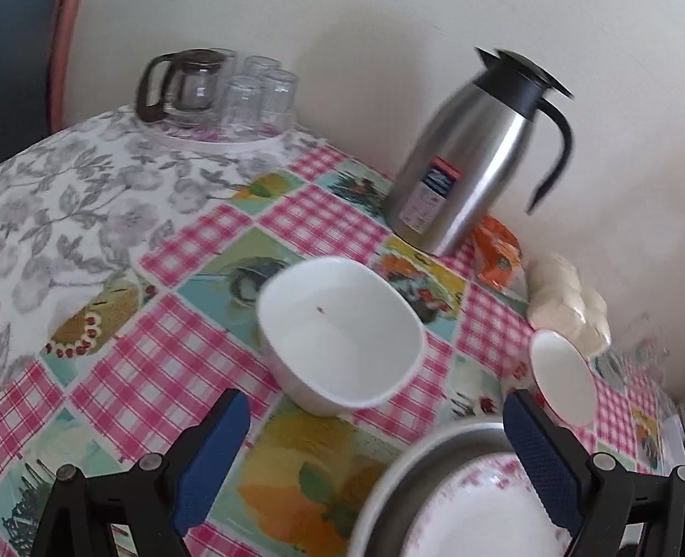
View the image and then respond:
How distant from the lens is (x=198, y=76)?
0.387 meters

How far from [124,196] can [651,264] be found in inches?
31.36

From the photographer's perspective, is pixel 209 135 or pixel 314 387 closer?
pixel 314 387

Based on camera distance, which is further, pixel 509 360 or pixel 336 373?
pixel 509 360

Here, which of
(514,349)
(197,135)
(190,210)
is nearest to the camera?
(190,210)

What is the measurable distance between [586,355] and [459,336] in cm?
23.3

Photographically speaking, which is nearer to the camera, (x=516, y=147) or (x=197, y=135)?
(x=516, y=147)

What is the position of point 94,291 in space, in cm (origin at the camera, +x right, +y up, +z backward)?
(-21.0, -0.6, -22.4)

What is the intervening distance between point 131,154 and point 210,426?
41.6 centimetres

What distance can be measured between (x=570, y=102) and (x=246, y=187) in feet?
1.550

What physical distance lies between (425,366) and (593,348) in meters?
0.283

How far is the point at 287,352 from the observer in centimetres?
25.5

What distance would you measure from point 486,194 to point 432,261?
0.110 meters

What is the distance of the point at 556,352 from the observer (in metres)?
0.304

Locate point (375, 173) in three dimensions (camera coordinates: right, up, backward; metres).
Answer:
(0.051, 0.170, -0.518)

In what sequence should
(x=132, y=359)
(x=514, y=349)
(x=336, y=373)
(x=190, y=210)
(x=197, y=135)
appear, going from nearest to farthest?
(x=132, y=359) < (x=336, y=373) < (x=190, y=210) < (x=514, y=349) < (x=197, y=135)

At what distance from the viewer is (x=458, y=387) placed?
289 mm

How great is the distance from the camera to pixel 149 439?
173 millimetres

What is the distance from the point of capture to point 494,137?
315 mm

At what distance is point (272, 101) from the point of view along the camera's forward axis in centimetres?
44.7

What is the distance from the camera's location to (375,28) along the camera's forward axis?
425 mm

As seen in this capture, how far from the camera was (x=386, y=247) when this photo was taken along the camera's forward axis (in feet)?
1.289

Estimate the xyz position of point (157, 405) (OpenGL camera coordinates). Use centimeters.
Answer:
(-12.8, -8.3, -19.1)
